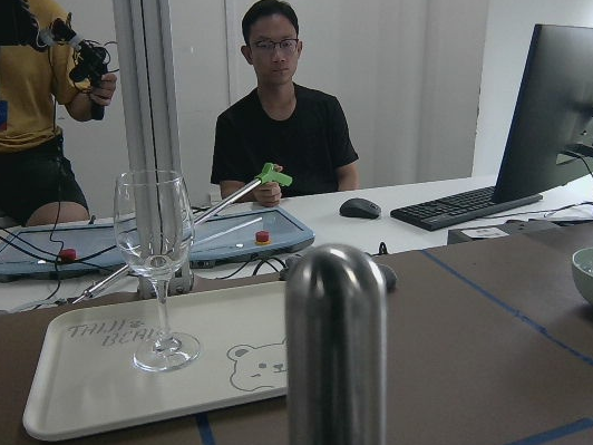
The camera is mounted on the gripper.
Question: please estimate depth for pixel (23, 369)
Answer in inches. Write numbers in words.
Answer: twenty-one inches

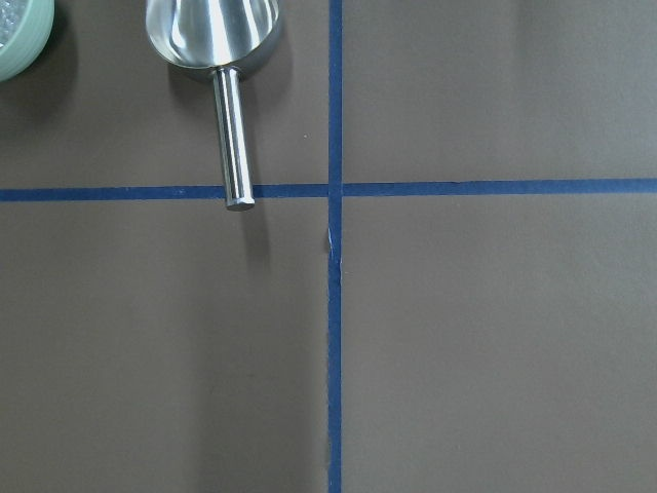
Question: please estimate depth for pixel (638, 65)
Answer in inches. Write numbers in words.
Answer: thirteen inches

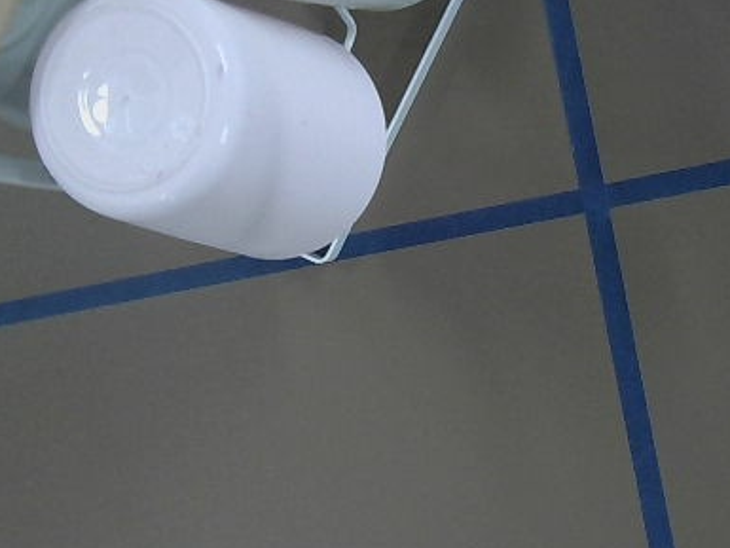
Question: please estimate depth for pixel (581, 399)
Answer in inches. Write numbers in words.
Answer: fourteen inches

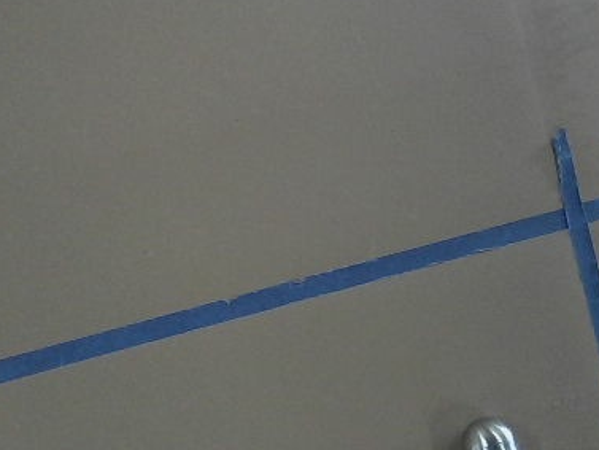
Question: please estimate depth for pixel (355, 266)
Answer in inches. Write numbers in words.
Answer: thirteen inches

